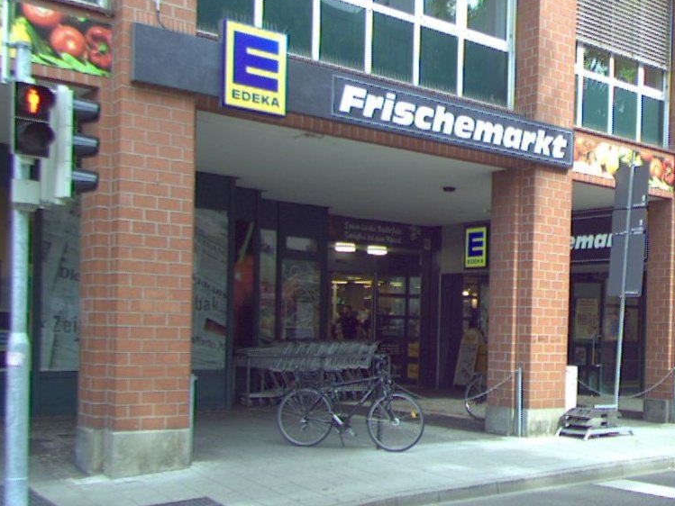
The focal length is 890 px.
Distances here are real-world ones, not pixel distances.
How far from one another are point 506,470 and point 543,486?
1.41ft

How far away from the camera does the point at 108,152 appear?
9.37 m

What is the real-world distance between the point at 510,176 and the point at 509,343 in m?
2.25

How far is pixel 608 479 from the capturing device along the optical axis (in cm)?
923

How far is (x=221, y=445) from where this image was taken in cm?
1045

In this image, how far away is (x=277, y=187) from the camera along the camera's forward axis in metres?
15.8

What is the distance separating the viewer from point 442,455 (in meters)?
10.1

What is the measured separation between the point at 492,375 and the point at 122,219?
578 centimetres

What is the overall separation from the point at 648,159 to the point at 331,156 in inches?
204

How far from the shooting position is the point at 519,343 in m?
12.3

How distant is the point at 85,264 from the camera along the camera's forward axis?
9.52 m

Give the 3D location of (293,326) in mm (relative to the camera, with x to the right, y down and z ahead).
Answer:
(-787, 1329, 17026)

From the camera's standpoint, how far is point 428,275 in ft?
66.2

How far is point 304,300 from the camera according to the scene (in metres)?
17.2

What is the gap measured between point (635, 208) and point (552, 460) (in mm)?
4642

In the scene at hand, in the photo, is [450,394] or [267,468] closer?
[267,468]

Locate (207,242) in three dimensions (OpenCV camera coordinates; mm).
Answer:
(-1928, -125, 14179)

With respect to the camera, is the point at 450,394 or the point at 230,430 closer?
the point at 230,430

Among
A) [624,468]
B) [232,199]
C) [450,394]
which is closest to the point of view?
[624,468]

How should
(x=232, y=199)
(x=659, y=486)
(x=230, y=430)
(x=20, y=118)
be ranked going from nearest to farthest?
1. (x=20, y=118)
2. (x=659, y=486)
3. (x=230, y=430)
4. (x=232, y=199)

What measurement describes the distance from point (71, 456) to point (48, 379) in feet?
10.7

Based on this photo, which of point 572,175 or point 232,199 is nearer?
point 572,175

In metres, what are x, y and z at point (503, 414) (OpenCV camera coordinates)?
(2.32, 2.17, 12.26)
